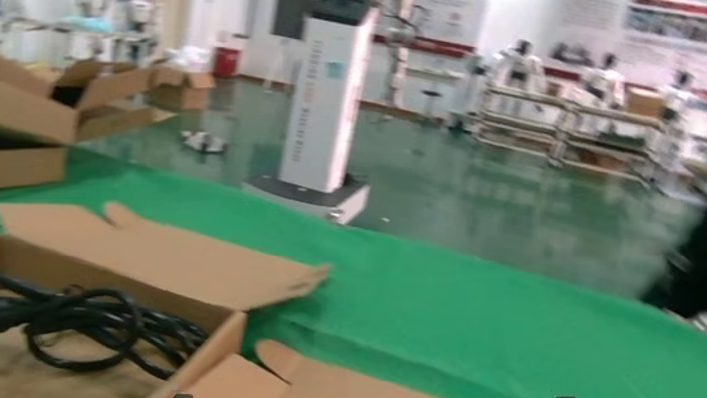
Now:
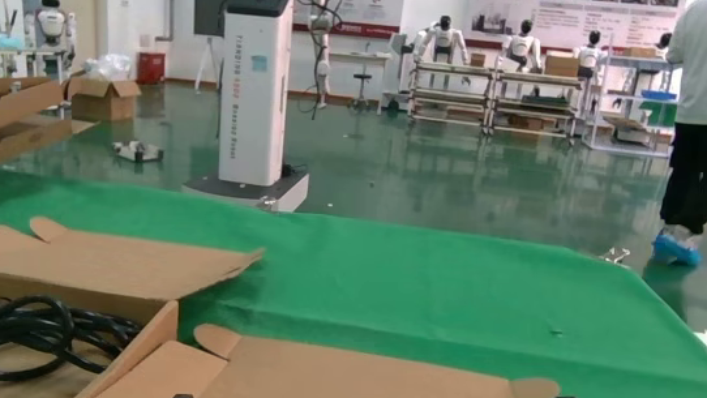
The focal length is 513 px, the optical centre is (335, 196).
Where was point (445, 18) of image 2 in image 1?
[524, 44]
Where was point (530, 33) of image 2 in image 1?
[612, 67]
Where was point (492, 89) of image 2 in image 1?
[565, 121]
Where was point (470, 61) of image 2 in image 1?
[545, 90]
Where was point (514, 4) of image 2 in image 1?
[599, 36]
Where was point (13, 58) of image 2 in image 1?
[101, 40]
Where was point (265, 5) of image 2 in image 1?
[346, 13]
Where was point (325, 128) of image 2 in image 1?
[388, 141]
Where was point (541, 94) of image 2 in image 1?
[618, 132]
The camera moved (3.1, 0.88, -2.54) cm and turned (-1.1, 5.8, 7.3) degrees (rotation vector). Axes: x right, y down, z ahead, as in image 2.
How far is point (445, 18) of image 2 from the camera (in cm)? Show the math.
Same point in image 1: (524, 44)
Lens distortion: small
Without the rotation = (524, 44) rotated by (1.1, -5.8, -7.3) degrees = (447, 19)
Shift in x = 447 - 445 = 2 px, too small to triangulate
Estimated depth ≈ 643.6 cm
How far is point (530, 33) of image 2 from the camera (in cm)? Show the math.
Same point in image 1: (612, 67)
Lens distortion: small
Without the rotation = (612, 67) rotated by (1.1, -5.8, -7.3) degrees = (532, 33)
Shift in x = 532 - 530 = 2 px, too small to triangulate
Estimated depth ≈ 653.7 cm
